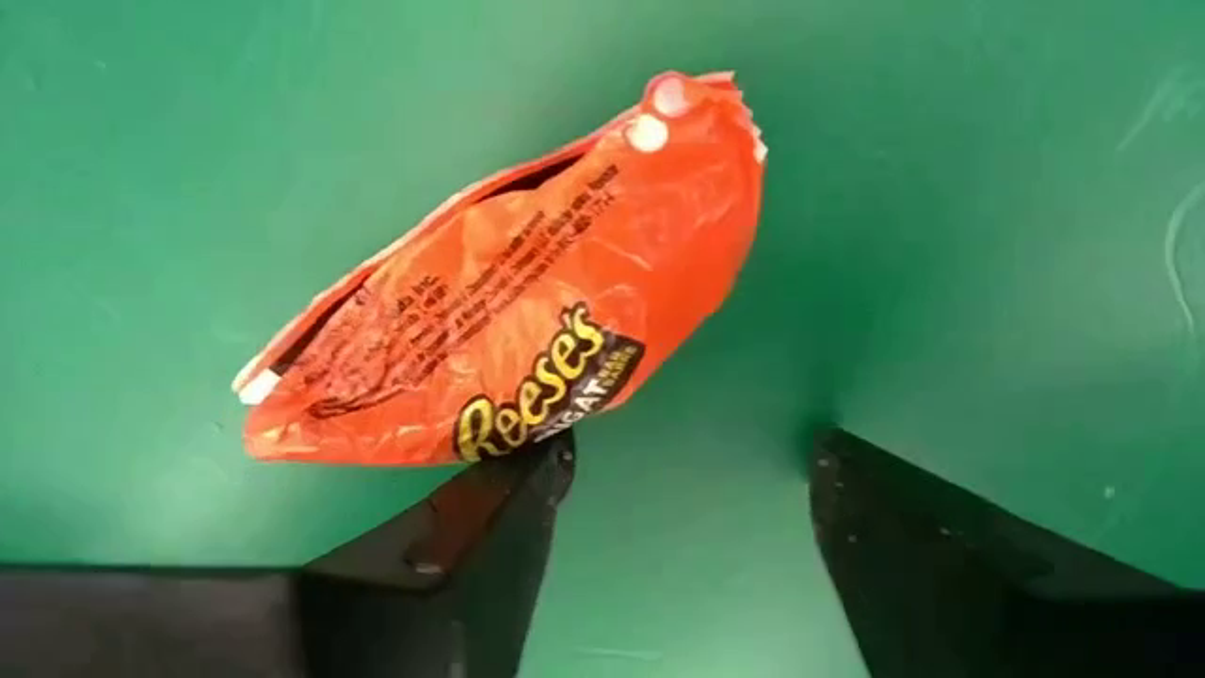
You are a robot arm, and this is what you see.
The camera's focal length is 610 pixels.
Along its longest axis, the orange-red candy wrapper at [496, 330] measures 2.9 inches.
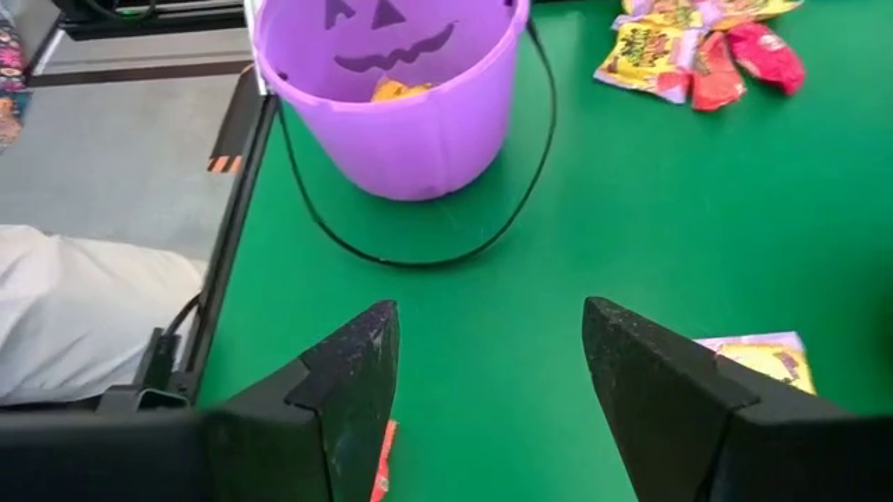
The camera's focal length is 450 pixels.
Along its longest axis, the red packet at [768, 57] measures 2.9 inches.
